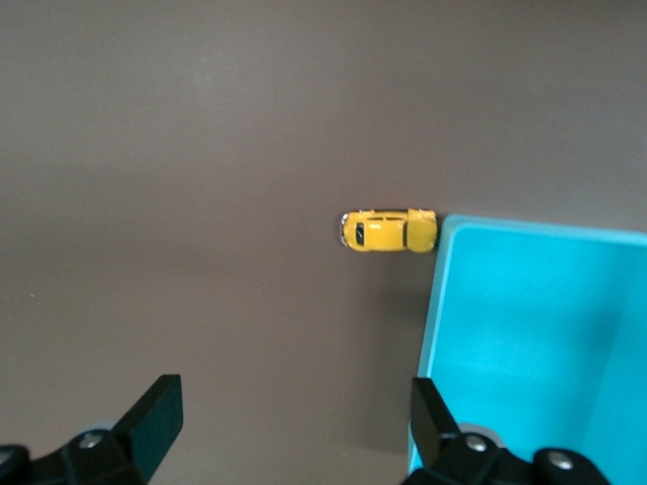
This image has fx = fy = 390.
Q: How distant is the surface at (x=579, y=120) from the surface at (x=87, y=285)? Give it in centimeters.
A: About 63.7 centimeters
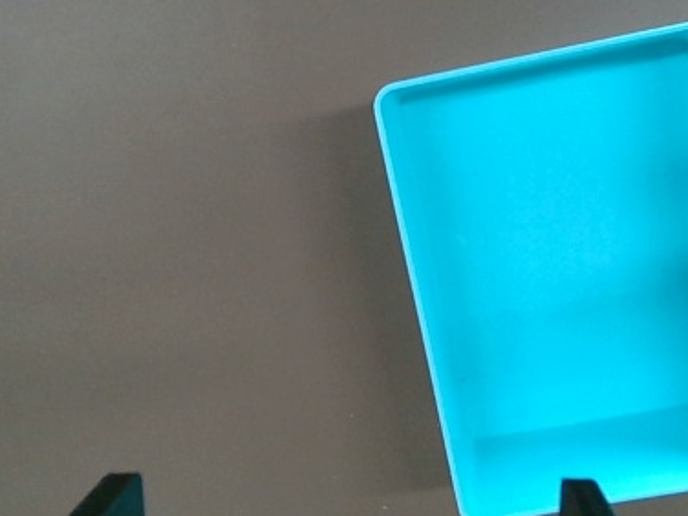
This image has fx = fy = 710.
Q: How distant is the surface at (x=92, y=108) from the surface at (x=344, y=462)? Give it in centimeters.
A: About 35.6 centimeters
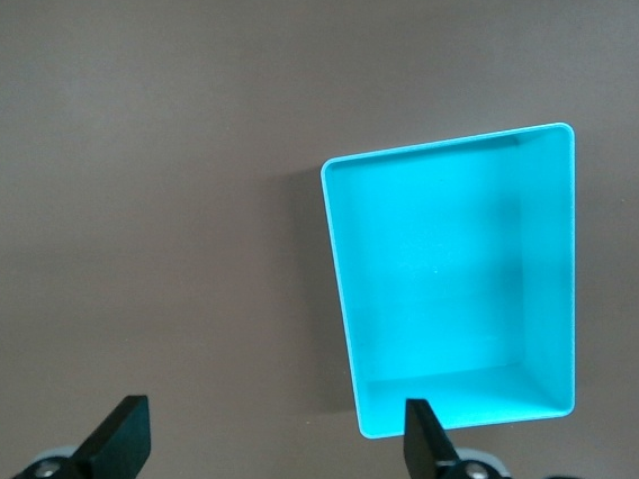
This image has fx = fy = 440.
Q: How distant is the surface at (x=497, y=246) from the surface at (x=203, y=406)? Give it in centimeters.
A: About 44.7 centimeters
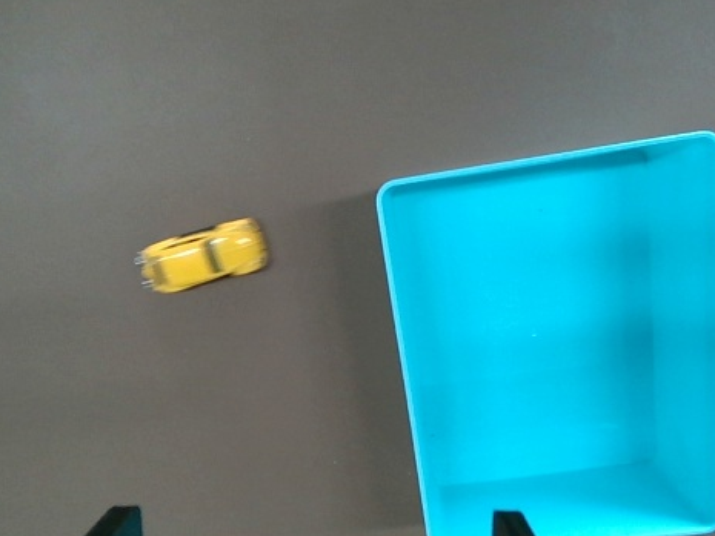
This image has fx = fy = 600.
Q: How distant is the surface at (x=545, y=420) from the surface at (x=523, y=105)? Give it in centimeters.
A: About 28.8 centimeters
